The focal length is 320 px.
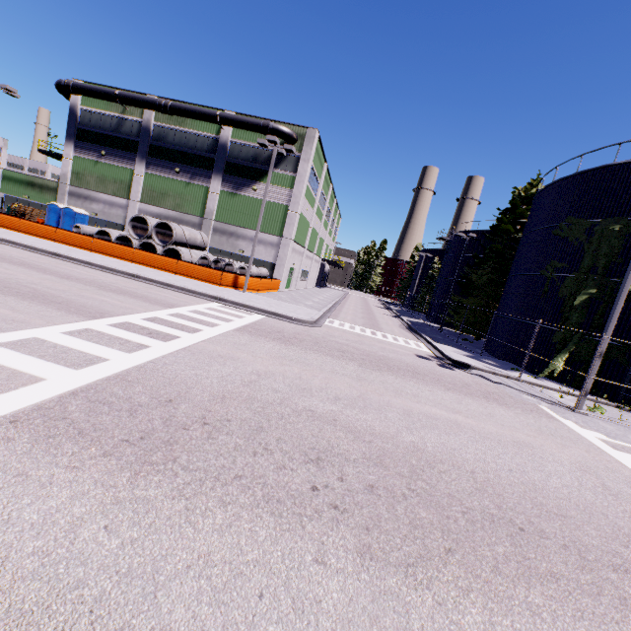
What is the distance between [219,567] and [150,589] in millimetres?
587

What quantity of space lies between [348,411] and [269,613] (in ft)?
15.4

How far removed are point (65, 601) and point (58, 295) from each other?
36.3ft

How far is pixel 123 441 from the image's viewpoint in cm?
437

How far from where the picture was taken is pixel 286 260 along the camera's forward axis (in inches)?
1182

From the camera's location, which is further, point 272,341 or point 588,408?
point 588,408

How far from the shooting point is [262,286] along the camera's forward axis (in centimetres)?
2506

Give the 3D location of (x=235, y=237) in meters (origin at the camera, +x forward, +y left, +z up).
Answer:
(30.67, 7.81, 7.62)

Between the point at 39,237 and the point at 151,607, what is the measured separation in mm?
29194

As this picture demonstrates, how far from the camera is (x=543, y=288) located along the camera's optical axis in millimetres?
19328

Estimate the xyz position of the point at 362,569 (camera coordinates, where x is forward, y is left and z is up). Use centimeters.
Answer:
(334, -50, -269)

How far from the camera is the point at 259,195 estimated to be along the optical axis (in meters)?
29.9

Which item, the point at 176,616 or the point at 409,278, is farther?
the point at 409,278

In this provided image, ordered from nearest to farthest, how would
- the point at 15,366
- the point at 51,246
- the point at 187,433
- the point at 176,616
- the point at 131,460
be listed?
1. the point at 176,616
2. the point at 131,460
3. the point at 187,433
4. the point at 15,366
5. the point at 51,246

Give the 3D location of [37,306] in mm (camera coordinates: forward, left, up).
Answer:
(9055, 7965, 269)

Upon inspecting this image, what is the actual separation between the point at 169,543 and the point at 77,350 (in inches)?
216

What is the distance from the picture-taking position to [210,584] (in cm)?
282

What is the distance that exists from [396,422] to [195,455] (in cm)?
461

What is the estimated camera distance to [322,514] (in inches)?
156

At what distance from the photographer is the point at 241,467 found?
14.6ft

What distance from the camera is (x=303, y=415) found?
21.3 ft

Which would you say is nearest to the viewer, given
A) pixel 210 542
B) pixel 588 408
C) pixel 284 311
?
pixel 210 542
